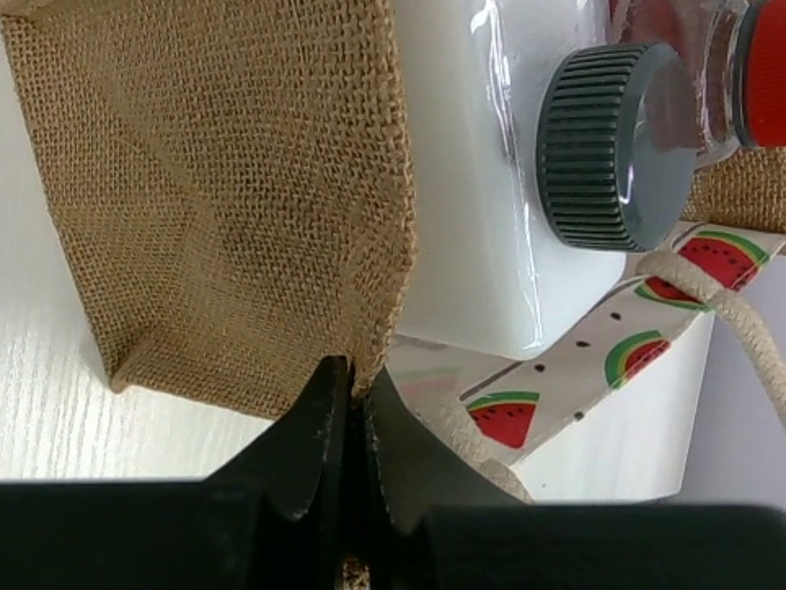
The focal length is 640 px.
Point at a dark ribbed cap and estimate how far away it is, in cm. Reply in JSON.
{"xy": [617, 152], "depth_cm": 9.7}
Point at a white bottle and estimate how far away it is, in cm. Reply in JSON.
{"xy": [493, 20], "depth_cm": 10.1}
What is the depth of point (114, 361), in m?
0.22
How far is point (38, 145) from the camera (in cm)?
19.9
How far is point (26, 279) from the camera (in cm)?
20.5
